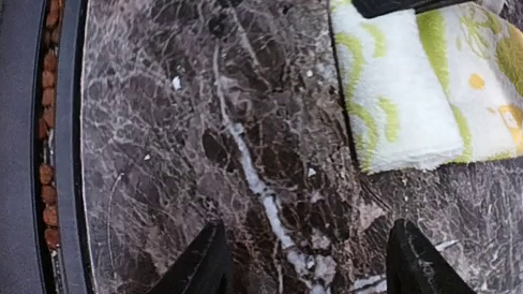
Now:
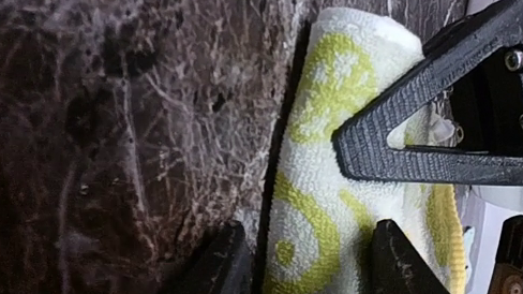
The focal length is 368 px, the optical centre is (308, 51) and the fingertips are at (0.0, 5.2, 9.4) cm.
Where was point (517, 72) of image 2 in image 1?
out of view
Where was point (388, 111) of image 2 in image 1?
out of view
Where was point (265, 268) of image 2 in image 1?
[343, 93]
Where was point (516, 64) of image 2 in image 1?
out of view
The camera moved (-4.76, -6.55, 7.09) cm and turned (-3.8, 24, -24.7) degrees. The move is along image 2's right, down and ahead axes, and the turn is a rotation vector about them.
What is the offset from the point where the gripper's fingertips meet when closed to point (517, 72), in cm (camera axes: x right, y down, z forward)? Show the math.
In image 1: out of view, so can't triangulate
Depth by eye: about 10.5 cm
Right of the camera: about 6.7 cm
Down from the camera: about 0.7 cm
From the fingertips = (right, down, depth) - fingertips = (6.7, 0.7, 10.5) - (0.0, 5.2, 9.4) = (6.7, -4.5, 1.1) cm
Between the fingers? no
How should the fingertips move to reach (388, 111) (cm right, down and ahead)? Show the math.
In image 1: out of view, so can't triangulate
Depth by eye: about 10.2 cm
Right of the camera = (x - centre x) * depth / focal length = (388 - 308) * 10.2 / 368 = 2.2 cm
Down from the camera = (y - centre y) * depth / focal length = (111 - 51) * 10.2 / 368 = 1.7 cm
From the fingertips = (right, down, depth) - fingertips = (2.2, 1.7, 10.2) - (0.0, 5.2, 9.4) = (2.2, -3.5, 0.8) cm
Between the fingers? no
